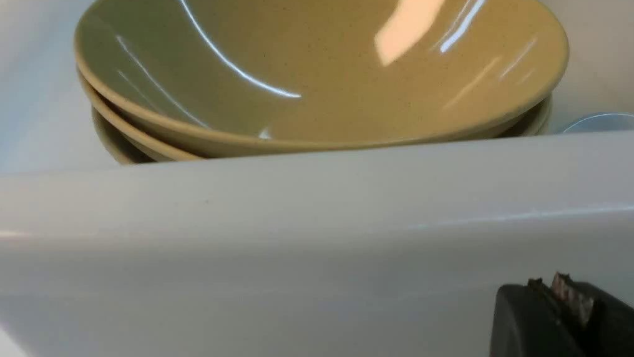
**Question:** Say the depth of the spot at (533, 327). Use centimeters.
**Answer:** 9.6 centimeters

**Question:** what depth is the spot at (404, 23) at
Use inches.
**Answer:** 13.5 inches

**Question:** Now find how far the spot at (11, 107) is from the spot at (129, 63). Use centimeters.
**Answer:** 18.4 centimeters

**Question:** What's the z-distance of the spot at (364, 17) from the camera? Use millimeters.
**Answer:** 352 millimeters

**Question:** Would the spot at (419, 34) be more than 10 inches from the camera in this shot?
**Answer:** yes

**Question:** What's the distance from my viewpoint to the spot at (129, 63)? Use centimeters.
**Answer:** 26.9 centimeters

